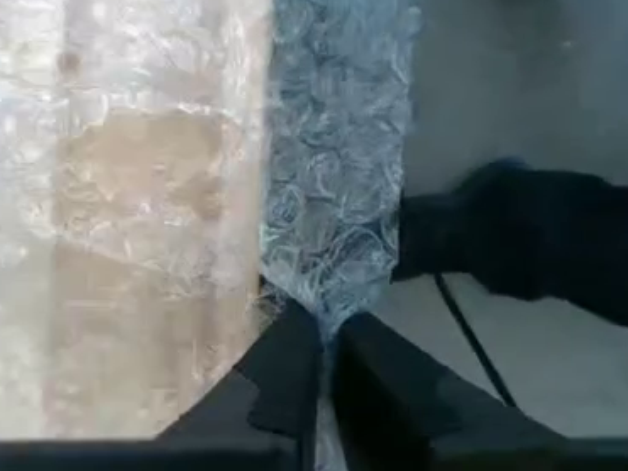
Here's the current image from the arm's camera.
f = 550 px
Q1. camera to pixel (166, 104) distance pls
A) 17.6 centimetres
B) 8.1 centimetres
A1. A

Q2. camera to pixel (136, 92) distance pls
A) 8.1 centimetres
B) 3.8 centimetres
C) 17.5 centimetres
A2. C

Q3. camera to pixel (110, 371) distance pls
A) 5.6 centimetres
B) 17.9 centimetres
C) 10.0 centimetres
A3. B

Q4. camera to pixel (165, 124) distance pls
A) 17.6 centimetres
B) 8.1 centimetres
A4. A

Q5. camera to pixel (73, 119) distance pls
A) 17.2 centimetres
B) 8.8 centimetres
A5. A

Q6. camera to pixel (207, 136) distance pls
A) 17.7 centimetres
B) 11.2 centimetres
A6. A

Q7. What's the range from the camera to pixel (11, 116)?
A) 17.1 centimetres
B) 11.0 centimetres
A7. A

